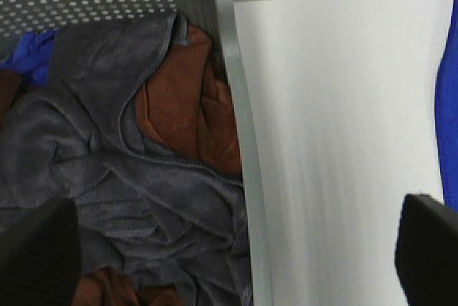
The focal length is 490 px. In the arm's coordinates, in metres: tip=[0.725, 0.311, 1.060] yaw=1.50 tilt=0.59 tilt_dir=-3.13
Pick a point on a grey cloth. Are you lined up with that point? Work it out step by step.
Grey cloth: at (110, 185)
Going straight down, the gripper lands at: (247, 220)
Offset right in the picture ≈ -0.111 m
Offset up in the picture ≈ 0.026 m
Picture right, in the arm's axes = (cos(yaw), sin(yaw)) = (cos(1.50), sin(1.50)) = (0.071, 0.997)
Picture up, in the arm's axes = (-sin(yaw), cos(yaw)) = (-0.997, 0.071)
Move = offset right × picture right + offset up × picture up = -0.111 × (0.071, 0.997) + 0.026 × (-0.997, 0.071) = (-0.034, -0.109) m
Goal = tip + move = (0.725, 0.311) + (-0.034, -0.109) = (0.691, 0.202) m
Distance to move = √((-0.034)² + (-0.109)²) = 0.114 m
Lined up (within 0.02 m)? 0.114 ≥ 0.02, so no
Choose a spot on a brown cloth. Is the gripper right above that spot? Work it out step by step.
Brown cloth: at (194, 108)
Going straight down, the gripper lands at: (247, 220)
Offset right in the picture ≈ -0.043 m
Offset up in the picture ≈ 0.089 m
Picture right, in the arm's axes = (cos(yaw), sin(yaw)) = (cos(1.50), sin(1.50)) = (0.071, 0.997)
Picture up, in the arm's axes = (-sin(yaw), cos(yaw)) = (-0.997, 0.071)
Move = offset right × picture right + offset up × picture up = -0.043 × (0.071, 0.997) + 0.089 × (-0.997, 0.071) = (-0.092, -0.037) m
Goal = tip + move = (0.725, 0.311) + (-0.092, -0.037) = (0.633, 0.274) m
Distance to move = √((-0.092)² + (-0.037)²) = 0.099 m
Lined up (within 0.02 m)? 0.099 ≥ 0.02, so no
